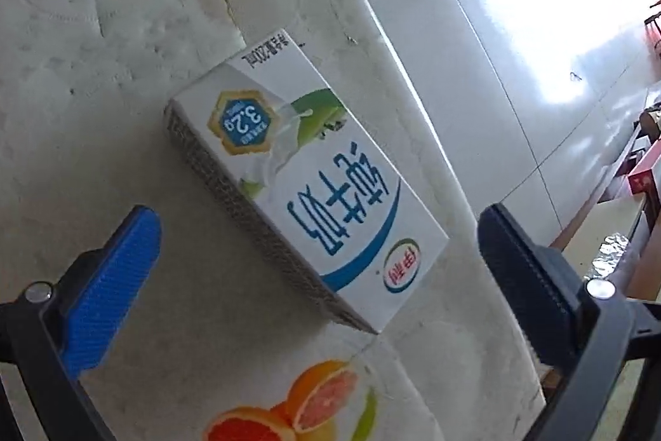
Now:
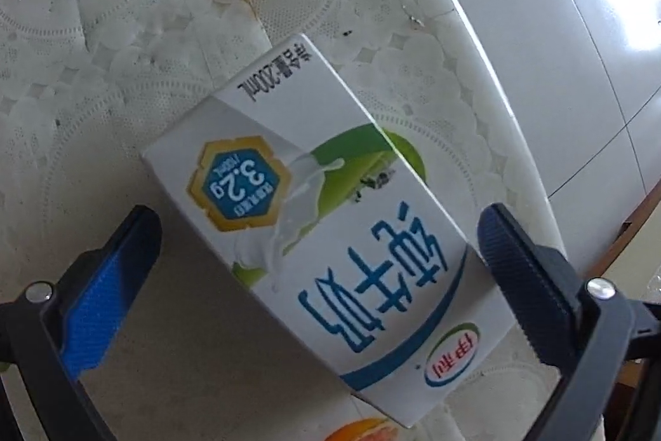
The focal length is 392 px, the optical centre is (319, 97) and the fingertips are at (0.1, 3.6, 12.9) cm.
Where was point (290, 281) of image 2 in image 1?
[281, 194]
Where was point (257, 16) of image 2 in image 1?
[237, 26]
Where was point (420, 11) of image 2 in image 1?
[355, 33]
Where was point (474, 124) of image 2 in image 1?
[397, 116]
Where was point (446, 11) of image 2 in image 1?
[374, 35]
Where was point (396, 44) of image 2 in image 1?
[337, 55]
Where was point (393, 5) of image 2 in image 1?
[335, 27]
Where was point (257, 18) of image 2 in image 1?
[237, 28]
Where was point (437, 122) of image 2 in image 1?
[369, 113]
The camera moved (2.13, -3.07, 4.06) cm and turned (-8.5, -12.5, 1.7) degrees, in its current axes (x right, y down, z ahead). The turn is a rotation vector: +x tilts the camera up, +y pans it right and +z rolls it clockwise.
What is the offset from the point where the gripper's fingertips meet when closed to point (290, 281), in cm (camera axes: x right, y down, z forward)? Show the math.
In image 1: (281, 194)
Lens distortion: too large to triangulate
Depth by eye ≈ 8.3 cm
Right of the camera ≈ -0.7 cm
Down from the camera ≈ 4.3 cm
Offset = (right, down, depth) - fingertips = (-0.7, 4.3, 8.3) - (0.1, 3.6, 12.9) = (-0.8, 0.7, -4.6) cm
Between the fingers? maybe
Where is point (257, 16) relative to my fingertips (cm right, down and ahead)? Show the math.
In image 1: (237, 26)
Lens distortion: small
Without the rotation = (237, 26) rotated by (8.5, 12.5, -1.7) degrees = (319, -33)
Parallax in x = 319 - 257 = 62 px
Pixels from centre = 319 - 319 = 0 px
Depth = (focal length · move right - pixels from centre · move ahead) / parallax = (392 · 2.13 - 0 · 4.06) / 62 = (834.96 - 0) / 62 = 834.96 / 62 = 13.5 cm
Right of the camera = (x - centre x) · depth / focal length = (257 - 319) · 13.5 / 392 = -2.1 cm
Down from the camera = (y - centre y) · depth / focal length = (16 - 97) · 13.5 / 392 = -2.8 cm
Offset = (right, down, depth) - fingertips = (-2.1, -2.8, 13.5) - (0.1, 3.6, 12.9) = (-2.2, -6.4, 0.6) cm
Between the fingers? no
